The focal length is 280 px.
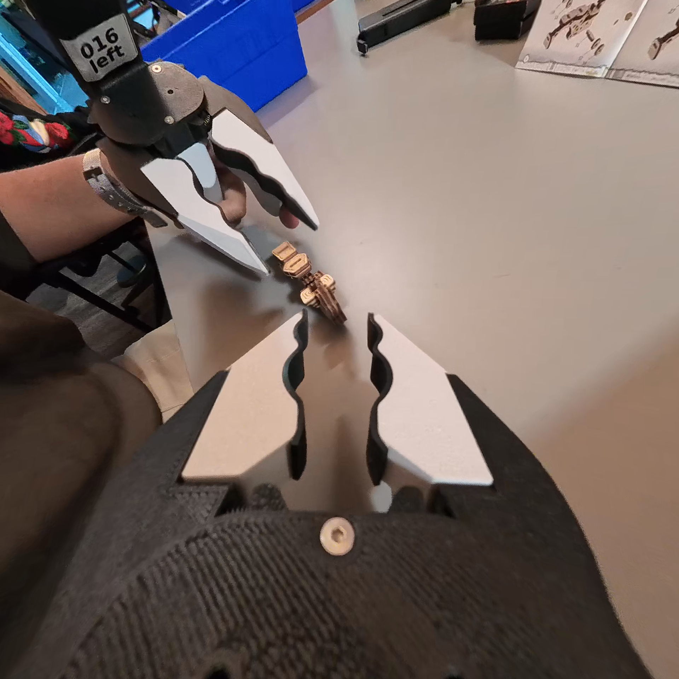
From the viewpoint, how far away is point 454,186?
235 millimetres

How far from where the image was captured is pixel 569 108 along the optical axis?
0.236 meters

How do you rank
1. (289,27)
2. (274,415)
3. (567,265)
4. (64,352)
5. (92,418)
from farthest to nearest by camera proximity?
(289,27) > (64,352) > (92,418) > (567,265) > (274,415)

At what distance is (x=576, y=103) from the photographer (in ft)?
0.775

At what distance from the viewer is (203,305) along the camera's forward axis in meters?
0.262

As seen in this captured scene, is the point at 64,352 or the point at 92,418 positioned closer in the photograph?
the point at 92,418

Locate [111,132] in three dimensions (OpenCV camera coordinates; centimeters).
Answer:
(-14.4, -13.1, 18.0)

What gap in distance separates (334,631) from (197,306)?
0.880 feet

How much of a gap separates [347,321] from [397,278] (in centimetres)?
4.8

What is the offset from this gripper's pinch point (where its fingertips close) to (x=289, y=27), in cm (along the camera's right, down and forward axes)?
(-7.1, -43.1, 25.3)

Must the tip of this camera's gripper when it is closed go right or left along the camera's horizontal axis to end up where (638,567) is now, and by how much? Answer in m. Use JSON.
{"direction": "right", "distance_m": 0.112}

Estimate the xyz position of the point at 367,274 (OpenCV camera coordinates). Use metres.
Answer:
(0.021, -0.050, 0.219)

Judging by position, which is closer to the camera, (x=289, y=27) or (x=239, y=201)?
(x=239, y=201)

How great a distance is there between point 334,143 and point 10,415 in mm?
385

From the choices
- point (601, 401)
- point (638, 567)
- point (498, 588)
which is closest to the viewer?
point (498, 588)

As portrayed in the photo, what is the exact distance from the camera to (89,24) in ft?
0.502

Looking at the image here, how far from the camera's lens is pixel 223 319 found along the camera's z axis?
9.64 inches

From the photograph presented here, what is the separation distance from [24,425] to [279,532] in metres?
0.270

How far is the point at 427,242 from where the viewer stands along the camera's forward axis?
21.5 centimetres

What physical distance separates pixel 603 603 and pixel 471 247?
19.5cm

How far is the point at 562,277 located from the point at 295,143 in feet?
1.126

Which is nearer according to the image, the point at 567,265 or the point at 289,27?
the point at 567,265

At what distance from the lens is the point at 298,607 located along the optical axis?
4.2 centimetres

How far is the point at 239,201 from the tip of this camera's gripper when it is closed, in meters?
0.167

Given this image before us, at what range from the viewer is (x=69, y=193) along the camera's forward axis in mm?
269

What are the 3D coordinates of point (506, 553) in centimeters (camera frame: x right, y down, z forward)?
(2.8, 3.6, 4.8)

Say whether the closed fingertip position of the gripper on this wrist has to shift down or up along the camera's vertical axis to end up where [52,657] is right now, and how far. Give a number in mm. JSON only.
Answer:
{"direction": "down", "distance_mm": 59}
